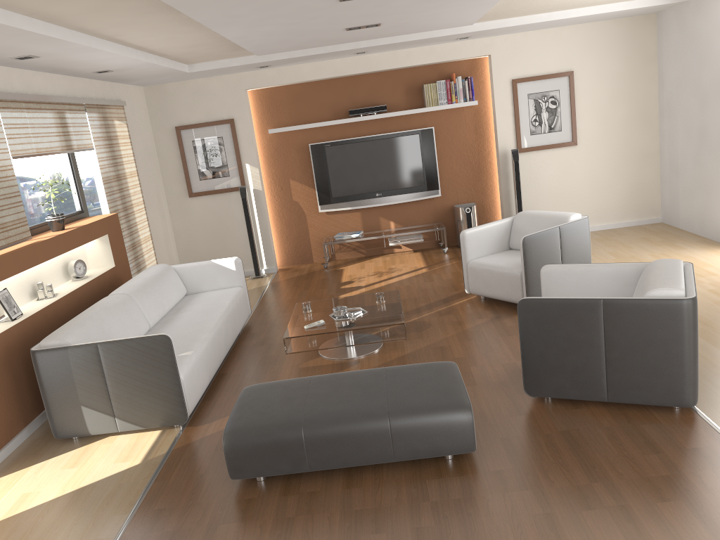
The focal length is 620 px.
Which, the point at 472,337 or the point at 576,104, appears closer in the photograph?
the point at 472,337

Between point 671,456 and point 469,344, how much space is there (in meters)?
1.90

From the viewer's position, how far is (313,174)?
26.3 ft

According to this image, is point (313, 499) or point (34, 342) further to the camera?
point (34, 342)

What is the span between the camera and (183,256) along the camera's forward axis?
811 cm

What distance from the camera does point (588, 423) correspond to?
3400 mm

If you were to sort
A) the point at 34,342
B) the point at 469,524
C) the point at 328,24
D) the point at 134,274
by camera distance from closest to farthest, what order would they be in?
the point at 469,524, the point at 34,342, the point at 328,24, the point at 134,274

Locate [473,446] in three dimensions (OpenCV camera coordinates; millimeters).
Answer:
(571, 889, 3136)

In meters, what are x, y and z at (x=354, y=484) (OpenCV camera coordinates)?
(-0.03, 1.08, 3.14)

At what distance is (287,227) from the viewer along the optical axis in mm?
8254

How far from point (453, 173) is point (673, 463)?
5554mm

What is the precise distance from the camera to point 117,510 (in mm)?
3192

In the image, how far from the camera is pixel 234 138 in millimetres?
7717

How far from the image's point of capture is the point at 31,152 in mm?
4896

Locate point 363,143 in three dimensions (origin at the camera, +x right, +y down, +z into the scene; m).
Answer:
(0.04, -1.61, 7.89)

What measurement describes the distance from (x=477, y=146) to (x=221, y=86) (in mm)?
3279

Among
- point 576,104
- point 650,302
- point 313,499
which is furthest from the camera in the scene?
point 576,104

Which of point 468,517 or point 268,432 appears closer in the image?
point 468,517

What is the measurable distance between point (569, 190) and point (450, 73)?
6.88 feet

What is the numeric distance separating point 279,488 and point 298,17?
3.12 metres

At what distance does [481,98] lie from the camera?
7.84 metres

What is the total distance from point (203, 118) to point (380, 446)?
5.71 metres

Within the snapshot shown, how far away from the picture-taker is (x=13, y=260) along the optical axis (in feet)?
14.2
